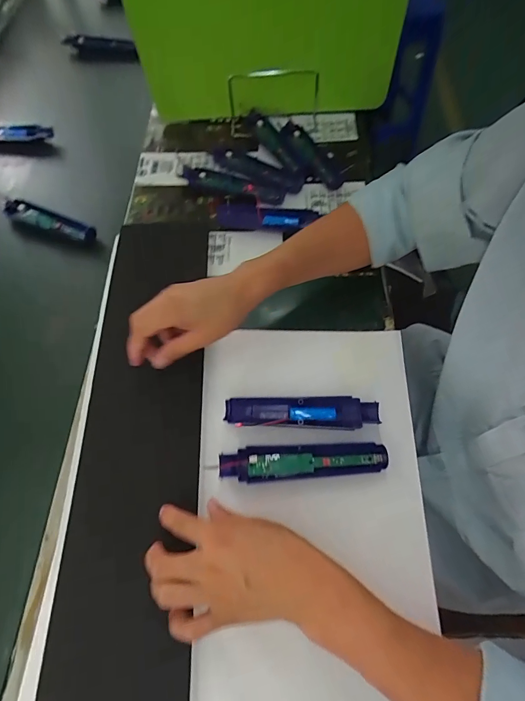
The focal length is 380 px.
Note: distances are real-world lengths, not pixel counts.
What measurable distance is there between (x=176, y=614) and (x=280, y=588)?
9.3cm

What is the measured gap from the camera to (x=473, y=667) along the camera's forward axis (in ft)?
0.882

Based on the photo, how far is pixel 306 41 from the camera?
1.561ft

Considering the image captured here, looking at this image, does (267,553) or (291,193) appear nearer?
(267,553)

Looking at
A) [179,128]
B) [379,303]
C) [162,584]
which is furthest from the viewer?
[179,128]

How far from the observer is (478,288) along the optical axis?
354 mm

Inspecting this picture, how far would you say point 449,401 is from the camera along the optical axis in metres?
0.437

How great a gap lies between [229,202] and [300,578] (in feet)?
1.679

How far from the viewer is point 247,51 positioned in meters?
0.452

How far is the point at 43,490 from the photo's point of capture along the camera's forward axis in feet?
1.930

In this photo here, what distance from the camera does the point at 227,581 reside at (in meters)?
0.306

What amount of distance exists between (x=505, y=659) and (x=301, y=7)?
2.054 feet

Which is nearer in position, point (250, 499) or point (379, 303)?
point (250, 499)

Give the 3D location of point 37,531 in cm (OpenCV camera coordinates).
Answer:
(-34.1, 27.5, 58.0)

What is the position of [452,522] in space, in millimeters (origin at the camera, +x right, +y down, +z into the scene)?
(218, 196, 437)

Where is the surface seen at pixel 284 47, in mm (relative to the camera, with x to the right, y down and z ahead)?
(27, -376, 471)

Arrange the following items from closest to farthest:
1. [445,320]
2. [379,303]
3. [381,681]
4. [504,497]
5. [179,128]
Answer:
[381,681]
[504,497]
[379,303]
[179,128]
[445,320]

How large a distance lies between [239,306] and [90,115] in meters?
1.023

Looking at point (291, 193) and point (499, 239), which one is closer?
point (499, 239)

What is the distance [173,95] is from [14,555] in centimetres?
70.5

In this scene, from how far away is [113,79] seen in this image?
89.9 centimetres

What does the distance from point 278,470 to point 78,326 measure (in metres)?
0.339

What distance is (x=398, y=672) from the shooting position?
267 millimetres
